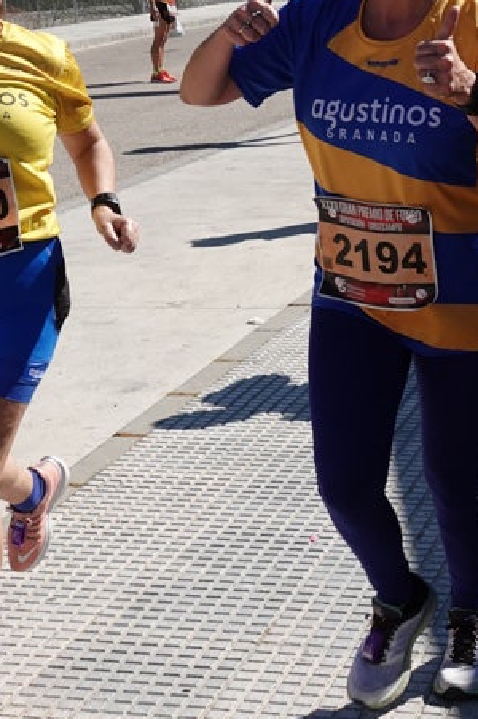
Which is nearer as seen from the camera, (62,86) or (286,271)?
(62,86)

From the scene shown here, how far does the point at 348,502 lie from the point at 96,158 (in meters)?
1.11

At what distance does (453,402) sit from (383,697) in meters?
0.71

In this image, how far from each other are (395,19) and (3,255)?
100 centimetres

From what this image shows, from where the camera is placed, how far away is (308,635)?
14.6 ft

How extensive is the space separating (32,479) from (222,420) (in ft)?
6.63

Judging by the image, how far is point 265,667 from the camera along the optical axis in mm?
4255

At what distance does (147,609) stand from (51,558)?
531 millimetres

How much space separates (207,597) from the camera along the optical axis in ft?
15.5

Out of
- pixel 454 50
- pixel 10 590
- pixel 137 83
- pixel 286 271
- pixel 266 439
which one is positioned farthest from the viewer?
pixel 137 83

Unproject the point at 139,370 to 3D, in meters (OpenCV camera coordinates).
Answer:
(-0.40, 0.04, 7.20)

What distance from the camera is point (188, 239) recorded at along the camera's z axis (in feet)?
33.5

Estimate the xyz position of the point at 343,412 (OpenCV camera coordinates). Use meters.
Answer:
(0.22, 0.11, 3.77)

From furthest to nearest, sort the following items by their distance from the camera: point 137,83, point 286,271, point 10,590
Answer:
point 137,83 > point 286,271 > point 10,590

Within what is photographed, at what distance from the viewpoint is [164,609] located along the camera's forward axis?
15.2 ft

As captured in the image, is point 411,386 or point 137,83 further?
point 137,83

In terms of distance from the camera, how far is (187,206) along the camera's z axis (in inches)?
452

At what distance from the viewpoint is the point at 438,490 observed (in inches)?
154

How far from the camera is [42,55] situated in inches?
160

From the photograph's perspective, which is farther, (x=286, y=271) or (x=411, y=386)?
(x=286, y=271)

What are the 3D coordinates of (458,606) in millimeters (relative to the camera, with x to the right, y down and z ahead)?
(496, 556, 4066)

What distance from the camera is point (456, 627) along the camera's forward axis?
408 centimetres

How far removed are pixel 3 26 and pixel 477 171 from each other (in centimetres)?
122
